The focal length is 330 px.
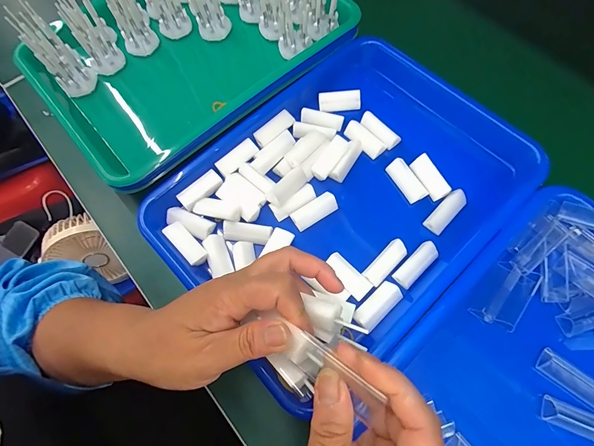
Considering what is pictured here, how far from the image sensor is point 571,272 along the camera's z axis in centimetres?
29.0

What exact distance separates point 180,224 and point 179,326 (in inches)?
5.79

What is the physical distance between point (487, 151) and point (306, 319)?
284 millimetres

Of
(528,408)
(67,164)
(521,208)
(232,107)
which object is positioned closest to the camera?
(528,408)

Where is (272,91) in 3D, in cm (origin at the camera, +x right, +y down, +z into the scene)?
(-2.6, -14.1, 35.9)

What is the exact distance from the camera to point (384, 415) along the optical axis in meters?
0.183

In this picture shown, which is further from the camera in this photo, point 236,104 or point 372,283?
point 236,104

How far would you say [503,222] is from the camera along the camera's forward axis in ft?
0.981

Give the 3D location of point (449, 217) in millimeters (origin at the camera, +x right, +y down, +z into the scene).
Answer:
(146, -5, 321)

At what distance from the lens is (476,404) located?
0.275 metres

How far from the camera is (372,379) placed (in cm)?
16.0

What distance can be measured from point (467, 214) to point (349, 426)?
0.798ft

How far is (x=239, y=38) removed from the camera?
0.418 metres

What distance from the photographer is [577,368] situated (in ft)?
0.896

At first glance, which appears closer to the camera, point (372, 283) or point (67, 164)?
point (372, 283)

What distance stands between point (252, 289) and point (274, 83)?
0.801 ft

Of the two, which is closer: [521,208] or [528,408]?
[528,408]

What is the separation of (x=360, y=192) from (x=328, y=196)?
0.132 feet

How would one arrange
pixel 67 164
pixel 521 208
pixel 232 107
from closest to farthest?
pixel 521 208 → pixel 232 107 → pixel 67 164

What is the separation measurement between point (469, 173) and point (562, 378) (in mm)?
204

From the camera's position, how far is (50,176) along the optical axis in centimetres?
78.4

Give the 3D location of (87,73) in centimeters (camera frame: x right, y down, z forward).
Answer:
(-23.5, -16.8, 37.5)

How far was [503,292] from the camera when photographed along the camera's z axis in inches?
11.60
